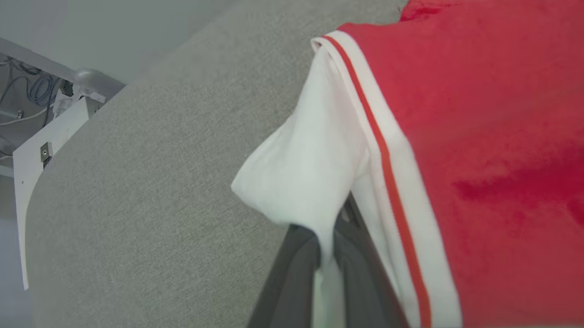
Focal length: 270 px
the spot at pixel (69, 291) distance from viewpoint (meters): 0.236
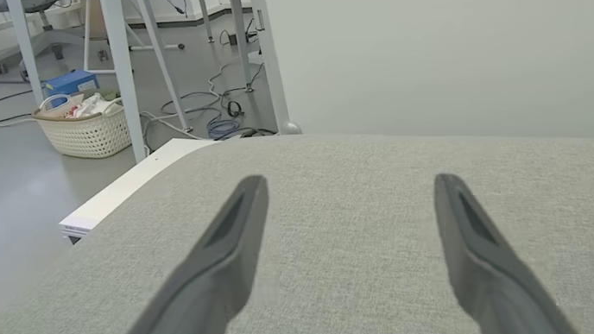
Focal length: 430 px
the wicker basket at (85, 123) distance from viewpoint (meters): 1.332
